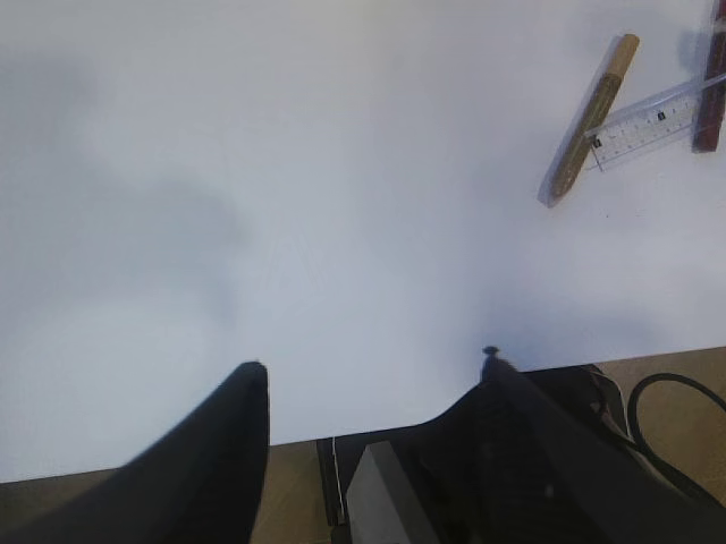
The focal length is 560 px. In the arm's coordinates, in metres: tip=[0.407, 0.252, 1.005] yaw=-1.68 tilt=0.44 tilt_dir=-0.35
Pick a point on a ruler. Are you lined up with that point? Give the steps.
Ruler: pixel (661, 119)
Spot straight below the gripper: (324, 324)
Offset right in the image ≈ 0.232 m
Offset up in the image ≈ 0.143 m
Image right, in the arm's axes = (cos(yaw), sin(yaw)) = (cos(-1.68), sin(-1.68)) = (-0.109, -0.994)
Image up, in the arm's axes = (-sin(yaw), cos(yaw)) = (0.994, -0.109)
Move = offset right × image right + offset up × image up = 0.232 × (-0.109, -0.994) + 0.143 × (0.994, -0.109) = (0.117, -0.246) m
New position = tip + move = (0.407, 0.252) + (0.117, -0.246) = (0.524, 0.006) m
Length of the move = √(0.117² + (-0.246)²) = 0.272 m
Lined up (within 0.02 m)? 0.272 ≥ 0.02, so no
